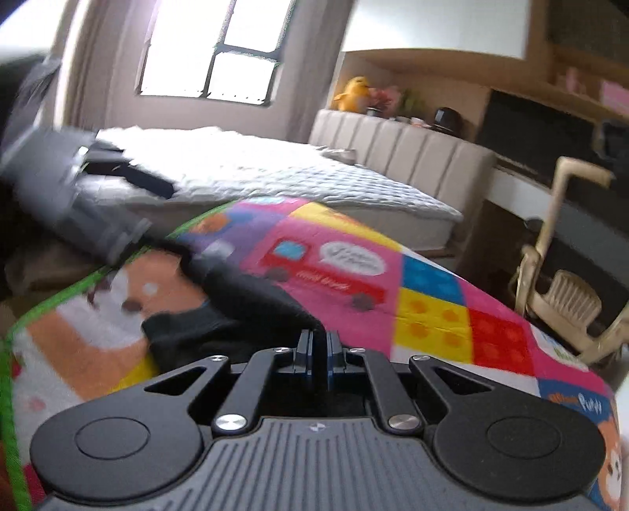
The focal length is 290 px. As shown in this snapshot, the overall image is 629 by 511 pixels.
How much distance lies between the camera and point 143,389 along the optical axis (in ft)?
0.202

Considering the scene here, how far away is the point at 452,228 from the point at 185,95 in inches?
99.33

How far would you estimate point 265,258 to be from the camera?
356 mm

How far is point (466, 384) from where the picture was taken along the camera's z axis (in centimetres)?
7.0

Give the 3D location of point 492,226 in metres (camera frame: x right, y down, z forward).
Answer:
(0.878, -0.201, 1.281)

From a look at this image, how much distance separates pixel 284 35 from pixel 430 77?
58.87 inches

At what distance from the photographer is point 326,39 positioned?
7.366 ft

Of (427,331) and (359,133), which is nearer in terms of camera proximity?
(427,331)

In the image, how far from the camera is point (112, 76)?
1.782m

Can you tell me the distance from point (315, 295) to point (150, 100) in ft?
9.266

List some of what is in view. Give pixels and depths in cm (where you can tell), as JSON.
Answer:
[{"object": "black garment", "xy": [220, 315]}, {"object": "padded beige headboard", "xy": [413, 153], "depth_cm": 137.3}, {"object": "colourful play mat", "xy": [433, 283], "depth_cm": 37.5}, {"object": "white quilted cover", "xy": [283, 173]}, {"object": "beige chair", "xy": [562, 299], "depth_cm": 66.1}]

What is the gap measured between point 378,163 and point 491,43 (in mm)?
970

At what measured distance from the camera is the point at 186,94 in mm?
2201

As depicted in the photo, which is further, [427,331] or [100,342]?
[427,331]

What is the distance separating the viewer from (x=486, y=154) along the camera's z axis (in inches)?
41.95

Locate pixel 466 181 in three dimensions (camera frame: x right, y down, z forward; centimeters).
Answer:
(66.0, -37.7, 114.2)

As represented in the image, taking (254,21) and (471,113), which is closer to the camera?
(471,113)

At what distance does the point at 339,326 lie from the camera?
28.2cm
